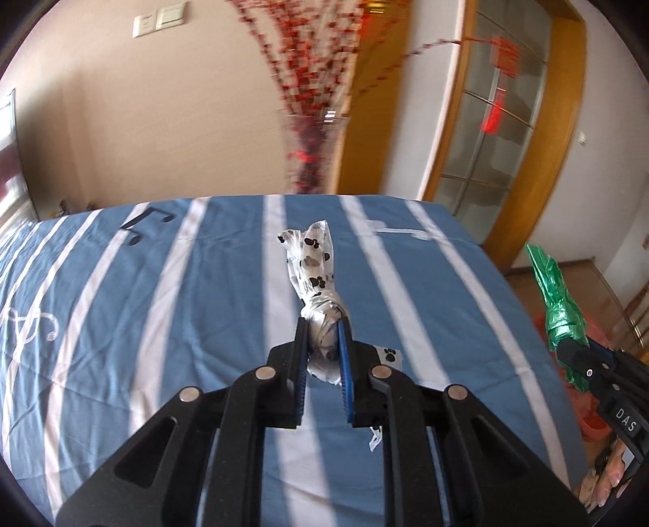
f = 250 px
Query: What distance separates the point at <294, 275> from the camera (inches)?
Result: 6.0 in.
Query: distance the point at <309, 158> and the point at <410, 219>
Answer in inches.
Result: 8.6 in.
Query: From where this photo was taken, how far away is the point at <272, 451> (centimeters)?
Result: 14.5 cm.
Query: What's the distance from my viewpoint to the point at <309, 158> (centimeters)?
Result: 44.4 cm.
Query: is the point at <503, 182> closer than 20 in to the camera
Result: No.
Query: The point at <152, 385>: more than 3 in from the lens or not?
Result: Yes.
